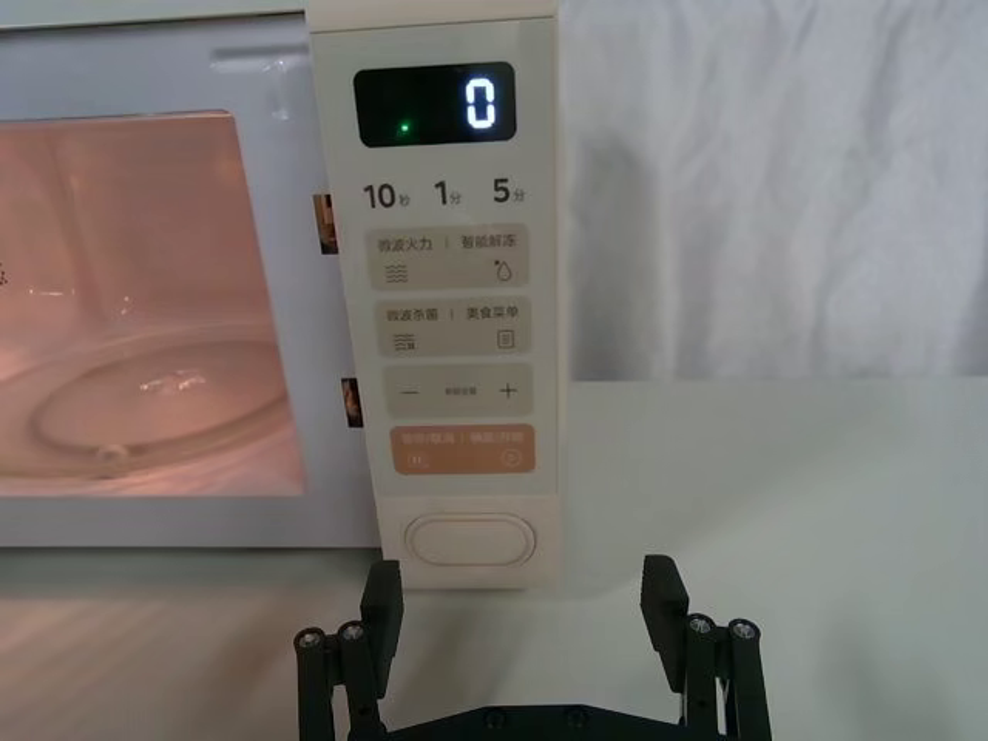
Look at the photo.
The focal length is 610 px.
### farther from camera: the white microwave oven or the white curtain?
the white curtain

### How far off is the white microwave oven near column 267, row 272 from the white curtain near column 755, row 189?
45.5 cm

